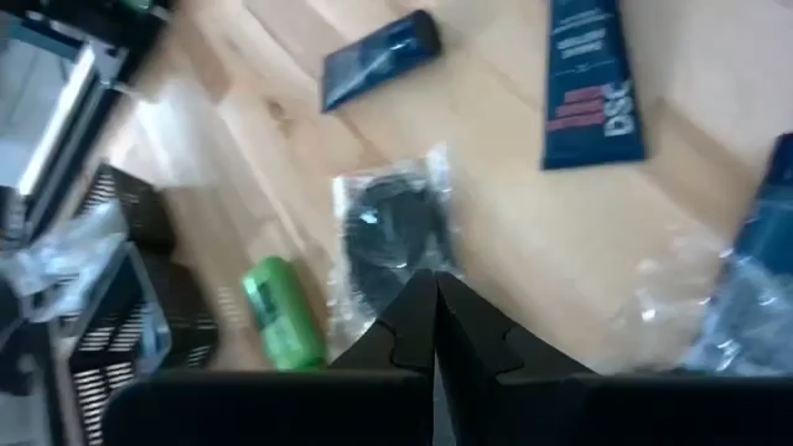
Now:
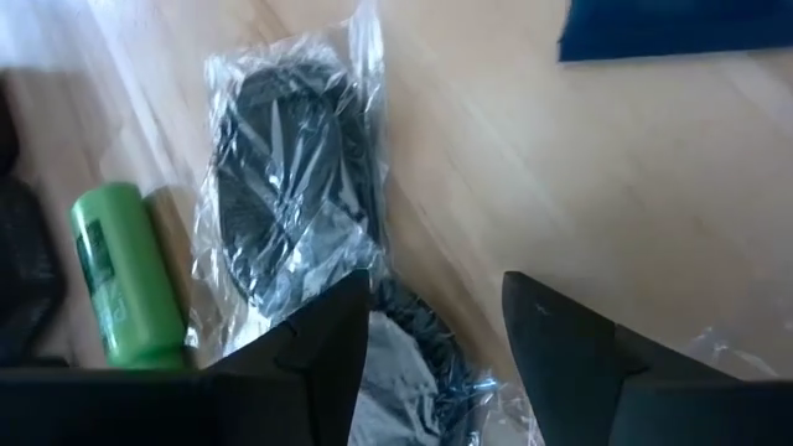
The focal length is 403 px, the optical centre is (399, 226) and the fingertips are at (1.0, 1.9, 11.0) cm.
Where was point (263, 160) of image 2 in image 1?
[377, 236]
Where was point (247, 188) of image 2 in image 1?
[368, 253]
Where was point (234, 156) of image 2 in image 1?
[359, 235]
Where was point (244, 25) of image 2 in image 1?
[356, 156]
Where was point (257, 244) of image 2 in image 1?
[380, 287]
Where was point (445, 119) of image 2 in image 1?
[486, 202]
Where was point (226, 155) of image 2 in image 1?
[353, 234]
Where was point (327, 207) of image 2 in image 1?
[423, 260]
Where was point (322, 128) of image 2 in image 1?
[416, 213]
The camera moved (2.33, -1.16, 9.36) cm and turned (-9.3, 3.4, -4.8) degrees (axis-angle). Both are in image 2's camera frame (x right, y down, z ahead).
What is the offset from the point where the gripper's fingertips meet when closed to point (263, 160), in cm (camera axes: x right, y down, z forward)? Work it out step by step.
In image 1: (377, 236)
Lens distortion: small
With the camera's turn undone = (377, 236) rotated by (9.3, -3.4, 4.8) degrees = (355, 167)
Parallax in x = 355 - 263 = 92 px
Pixels from centre = 355 - 399 = -44 px
Depth = (focal length * move right - pixels from centre * move ahead) / parallax = (403 * 2.33 - (-44) * 9.36) / 92 = (938.99 - (-411.84)) / 92 = 1350.83 / 92 = 14.7 cm
Right of the camera = (x - centre x) * depth / focal length = (263 - 399) * 14.7 / 403 = -5.0 cm
Down from the camera = (y - centre y) * depth / focal length = (160 - 226) * 14.7 / 403 = -2.4 cm
Offset = (right, down, depth) - fingertips = (-5.0, -2.4, 14.7) - (1.0, 1.9, 11.0) = (-6.0, -4.3, 3.7) cm
Between the fingers? no
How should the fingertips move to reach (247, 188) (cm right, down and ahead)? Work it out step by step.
In image 1: (368, 253)
Lens distortion: small
With the camera's turn undone = (368, 253) rotated by (9.3, -3.4, 4.8) degrees = (344, 184)
Parallax in x = 344 - 247 = 97 px
Pixels from centre = 344 - 399 = -55 px
Depth = (focal length * move right - pixels from centre * move ahead) / parallax = (403 * 2.33 - (-55) * 9.36) / 97 = (938.99 - (-514.8)) / 97 = 1453.79 / 97 = 15.0 cm
Right of the camera = (x - centre x) * depth / focal length = (247 - 399) * 15.0 / 403 = -5.7 cm
Down from the camera = (y - centre y) * depth / focal length = (188 - 226) * 15.0 / 403 = -1.4 cm
Offset = (right, down, depth) - fingertips = (-5.7, -1.4, 15.0) - (1.0, 1.9, 11.0) = (-6.7, -3.3, 4.0) cm
Between the fingers? no
